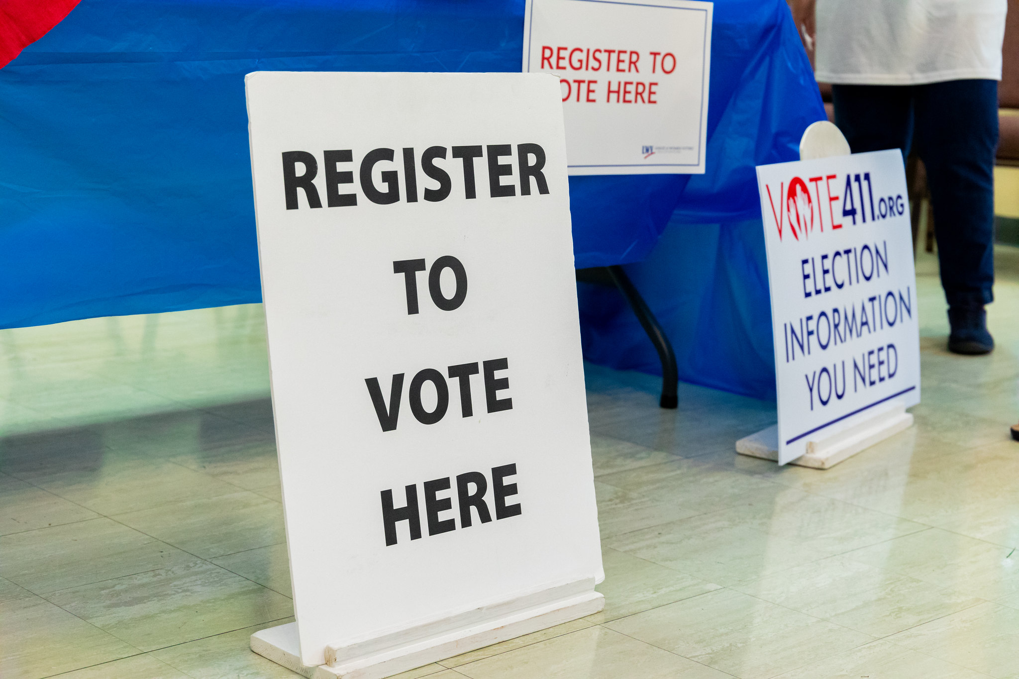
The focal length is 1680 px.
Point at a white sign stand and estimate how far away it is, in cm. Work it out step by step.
Position in the image: (907, 355)
Edges: (834, 465), (837, 129)
Apparent size = √((837 - 834)² + (465 - 129)²) = 336 px
Physical size ≈ 67.0 cm
Distance = focal length · physical size / apparent size = 1680 · 67.0 / 336 = 335.0 cm
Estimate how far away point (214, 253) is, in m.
2.843
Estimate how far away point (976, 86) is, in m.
3.888
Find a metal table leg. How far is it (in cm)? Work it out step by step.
Position in the image: (644, 323)
Edges: (605, 267), (678, 401)
Apparent size = √((678 - 605)² + (401 - 267)²) = 153 px
Physical size ≈ 33.3 cm
Distance = focal length · physical size / apparent size = 1680 · 33.3 / 153 = 365.6 cm
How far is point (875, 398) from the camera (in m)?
3.425
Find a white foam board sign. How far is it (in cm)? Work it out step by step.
Position in the image: (422, 349)
Edges: (401, 76), (447, 638)
Apparent size = √((447 - 401)² + (638 - 76)²) = 564 px
Physical size ≈ 82.7 cm
Distance = focal length · physical size / apparent size = 1680 · 82.7 / 564 = 246.3 cm
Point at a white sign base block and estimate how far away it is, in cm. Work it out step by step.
Position in the image: (834, 440)
Edges: (740, 454), (911, 422)
Apparent size = √((911 - 740)² + (454 - 422)²) = 174 px
Physical size ≈ 34.4 cm
Distance = focal length · physical size / apparent size = 1680 · 34.4 / 174 = 332.1 cm
